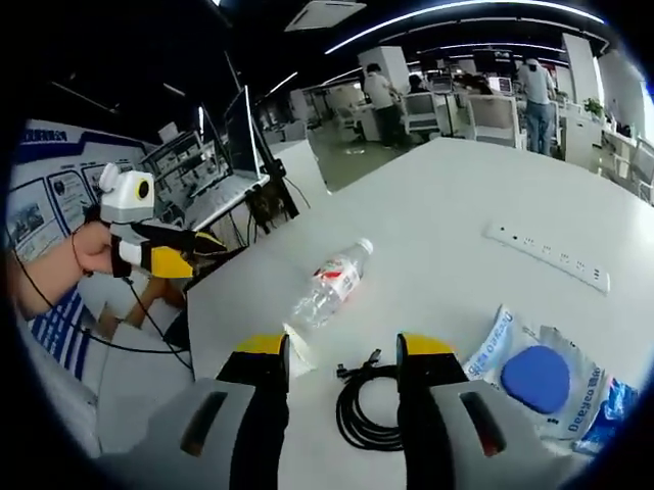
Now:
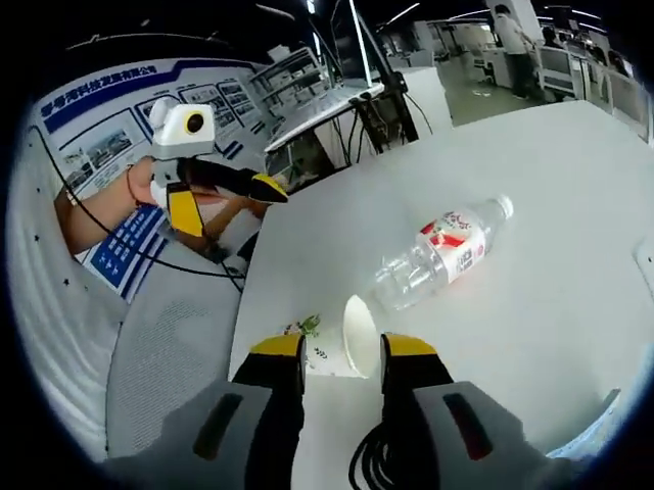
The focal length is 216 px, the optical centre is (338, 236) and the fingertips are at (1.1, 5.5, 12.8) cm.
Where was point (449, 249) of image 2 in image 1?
[333, 280]
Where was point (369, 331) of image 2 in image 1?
[303, 346]
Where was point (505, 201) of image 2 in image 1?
[366, 243]
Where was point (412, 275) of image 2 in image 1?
[316, 301]
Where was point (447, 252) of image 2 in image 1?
[333, 282]
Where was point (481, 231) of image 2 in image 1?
[351, 264]
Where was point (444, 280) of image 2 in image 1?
[338, 302]
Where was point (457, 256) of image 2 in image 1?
[341, 283]
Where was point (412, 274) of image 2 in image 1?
[314, 300]
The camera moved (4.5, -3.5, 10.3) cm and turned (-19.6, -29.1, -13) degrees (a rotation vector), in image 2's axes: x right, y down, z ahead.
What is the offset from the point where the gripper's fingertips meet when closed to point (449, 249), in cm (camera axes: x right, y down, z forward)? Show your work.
Match in image 1: (333, 280)
Lens distortion: small
With the camera's turn undone = (333, 280) rotated by (19.6, 29.1, 13) degrees = (449, 216)
Parallax in y = 216 − 249 = -33 px
Pixels from centre = 216 − 236 = -20 px
Depth = (focal length × move down − pixels from centre × move ahead) / parallax = (216 × (-3.5) − (-20) × 10.3) / (-33) = (-756 − (-206)) / (-33) = -550 / (-33) = 16.7 cm
Right of the camera ≈ 9.4 cm
Down from the camera ≈ 1.1 cm
Offset = (right, down, depth) − fingertips = (9.4, 1.1, 16.7) − (1.1, 5.5, 12.8) = (8.3, -4.4, 3.9) cm
If I closed now, would that point be between the fingertips? no
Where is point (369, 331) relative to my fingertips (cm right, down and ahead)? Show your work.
Match in image 1: (303, 346)
Lens distortion: too large to triangulate
Depth ≈ 19.3 cm
Right of the camera ≈ 3.0 cm
Down from the camera ≈ 9.1 cm
Offset = (right, down, depth) − fingertips = (3.0, 9.1, 19.3) − (1.1, 5.5, 12.8) = (1.9, 3.6, 6.5) cm
If I closed now, would that point be between the fingertips? no
